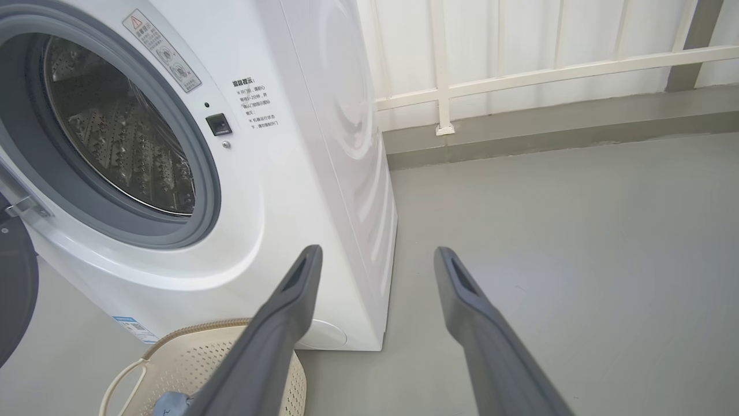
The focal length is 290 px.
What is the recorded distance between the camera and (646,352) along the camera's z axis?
1.365 ft

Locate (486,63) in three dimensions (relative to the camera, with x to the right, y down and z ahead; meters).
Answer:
(0.398, -0.490, 0.959)

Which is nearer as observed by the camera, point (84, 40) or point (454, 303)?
point (454, 303)

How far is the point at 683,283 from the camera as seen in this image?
0.48 meters

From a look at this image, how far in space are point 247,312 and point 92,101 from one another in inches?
17.43

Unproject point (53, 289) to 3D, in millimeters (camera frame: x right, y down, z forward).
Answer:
(-1128, 289, 955)

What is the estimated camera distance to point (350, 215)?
0.39m

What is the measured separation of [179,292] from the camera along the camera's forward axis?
0.46 meters

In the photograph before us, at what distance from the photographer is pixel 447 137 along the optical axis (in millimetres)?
1053

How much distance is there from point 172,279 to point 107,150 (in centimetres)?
25.3

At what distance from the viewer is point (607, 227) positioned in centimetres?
63.4

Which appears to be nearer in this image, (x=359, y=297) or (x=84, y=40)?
(x=84, y=40)

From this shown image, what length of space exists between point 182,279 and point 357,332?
301 mm

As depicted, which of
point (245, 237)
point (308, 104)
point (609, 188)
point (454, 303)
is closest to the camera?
point (454, 303)

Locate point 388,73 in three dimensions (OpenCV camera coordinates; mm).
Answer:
(68, -481, 1012)

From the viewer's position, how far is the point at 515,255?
63.4cm

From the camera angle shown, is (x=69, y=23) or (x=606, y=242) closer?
(x=69, y=23)

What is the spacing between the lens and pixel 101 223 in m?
0.41

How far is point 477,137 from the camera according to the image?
1.01m

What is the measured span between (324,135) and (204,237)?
24.0 cm

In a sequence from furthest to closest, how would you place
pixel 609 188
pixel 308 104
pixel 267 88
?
1. pixel 609 188
2. pixel 308 104
3. pixel 267 88

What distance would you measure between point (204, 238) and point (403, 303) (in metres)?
0.39

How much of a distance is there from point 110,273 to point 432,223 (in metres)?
0.69
